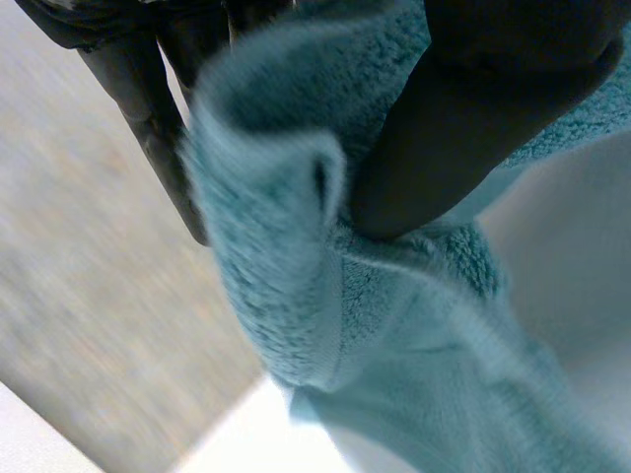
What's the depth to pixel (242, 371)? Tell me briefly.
About 23.9 inches from the camera.

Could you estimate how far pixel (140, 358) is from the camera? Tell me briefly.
Somewhere near 22.7 inches.

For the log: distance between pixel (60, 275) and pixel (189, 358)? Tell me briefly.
Best guess: 8.8 inches.

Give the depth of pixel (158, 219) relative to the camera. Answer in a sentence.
Its depth is about 23.2 inches.

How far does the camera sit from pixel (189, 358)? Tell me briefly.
Around 23.3 inches.

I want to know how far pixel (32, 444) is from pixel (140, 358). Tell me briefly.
approx 6.2 inches

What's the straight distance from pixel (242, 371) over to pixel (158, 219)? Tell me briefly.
Best guess: 10.6 inches.

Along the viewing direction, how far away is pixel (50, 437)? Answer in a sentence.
It's 20.6 inches away.

